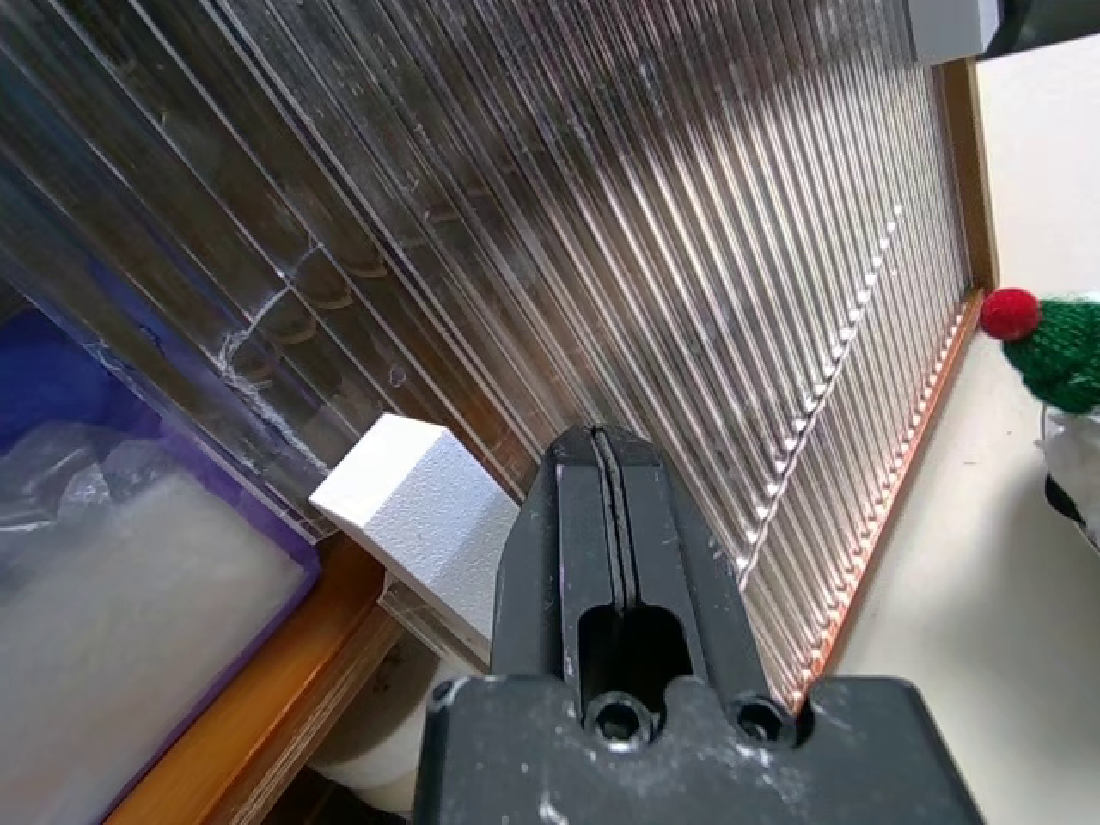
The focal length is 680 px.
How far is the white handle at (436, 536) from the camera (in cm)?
9.5
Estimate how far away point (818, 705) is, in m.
0.07
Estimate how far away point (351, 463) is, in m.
0.10
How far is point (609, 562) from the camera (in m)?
0.08
